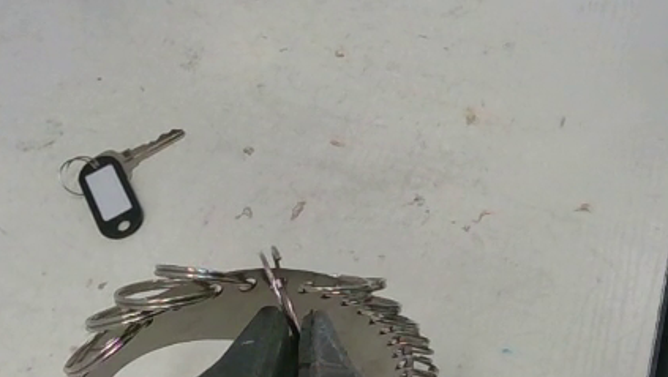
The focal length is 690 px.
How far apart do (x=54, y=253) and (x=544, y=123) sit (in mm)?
237

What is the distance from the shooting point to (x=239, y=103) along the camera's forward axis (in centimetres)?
35.7

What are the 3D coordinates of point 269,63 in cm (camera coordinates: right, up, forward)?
(-3.5, 6.6, 37.2)

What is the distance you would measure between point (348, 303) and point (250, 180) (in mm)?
172

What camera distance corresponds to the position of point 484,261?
28.8 centimetres

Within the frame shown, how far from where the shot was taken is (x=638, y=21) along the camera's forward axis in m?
0.368

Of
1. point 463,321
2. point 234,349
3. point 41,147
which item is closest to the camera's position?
point 234,349

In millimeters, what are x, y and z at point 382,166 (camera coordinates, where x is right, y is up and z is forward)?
(23, 10, 323)

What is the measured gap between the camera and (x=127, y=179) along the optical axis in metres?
0.326

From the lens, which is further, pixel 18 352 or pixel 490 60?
pixel 490 60

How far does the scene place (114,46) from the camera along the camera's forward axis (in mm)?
392

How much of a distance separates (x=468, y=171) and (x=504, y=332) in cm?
8.2

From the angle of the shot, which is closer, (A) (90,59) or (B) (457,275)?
(B) (457,275)

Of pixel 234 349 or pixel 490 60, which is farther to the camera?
pixel 490 60

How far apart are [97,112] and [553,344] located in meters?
0.253

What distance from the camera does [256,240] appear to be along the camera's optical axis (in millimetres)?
303

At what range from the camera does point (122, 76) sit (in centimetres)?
37.7

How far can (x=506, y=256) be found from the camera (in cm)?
28.9

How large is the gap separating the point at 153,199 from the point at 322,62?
11.7 centimetres

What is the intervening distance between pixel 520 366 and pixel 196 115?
20.1cm

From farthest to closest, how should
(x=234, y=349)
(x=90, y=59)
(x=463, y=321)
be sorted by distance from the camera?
1. (x=90, y=59)
2. (x=463, y=321)
3. (x=234, y=349)

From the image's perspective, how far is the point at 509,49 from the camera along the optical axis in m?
0.363

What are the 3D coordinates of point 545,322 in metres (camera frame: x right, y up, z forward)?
(0.084, -0.053, 0.269)
